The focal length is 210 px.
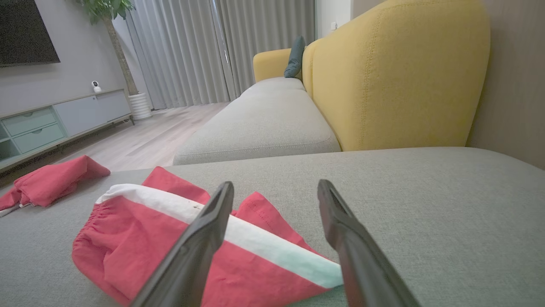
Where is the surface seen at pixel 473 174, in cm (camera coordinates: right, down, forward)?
(31.8, 0.6, 32.0)

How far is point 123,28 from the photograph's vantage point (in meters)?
3.16

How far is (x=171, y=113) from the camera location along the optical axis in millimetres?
3439

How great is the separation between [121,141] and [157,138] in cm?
43.4

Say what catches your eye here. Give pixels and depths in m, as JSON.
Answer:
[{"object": "striped shorts", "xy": [140, 243], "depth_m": 0.196}]

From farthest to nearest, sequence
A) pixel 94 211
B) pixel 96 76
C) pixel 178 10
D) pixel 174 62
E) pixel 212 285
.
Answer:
1. pixel 174 62
2. pixel 178 10
3. pixel 96 76
4. pixel 94 211
5. pixel 212 285

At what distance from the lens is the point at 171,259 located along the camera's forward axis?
0.218 feet

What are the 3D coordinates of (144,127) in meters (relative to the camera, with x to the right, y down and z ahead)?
(-1.710, -0.578, 2.762)

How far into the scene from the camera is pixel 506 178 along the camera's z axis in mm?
304

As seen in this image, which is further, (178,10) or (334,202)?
(178,10)

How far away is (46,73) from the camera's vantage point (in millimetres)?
2105

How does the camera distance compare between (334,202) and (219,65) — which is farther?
(219,65)

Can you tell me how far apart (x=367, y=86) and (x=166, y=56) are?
4.05 m

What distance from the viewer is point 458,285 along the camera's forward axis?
0.17 m

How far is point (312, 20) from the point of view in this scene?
3.22m

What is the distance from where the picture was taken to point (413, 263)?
0.652ft

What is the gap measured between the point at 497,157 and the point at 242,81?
148.89 inches

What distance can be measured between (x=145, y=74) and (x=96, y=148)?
2.20 meters
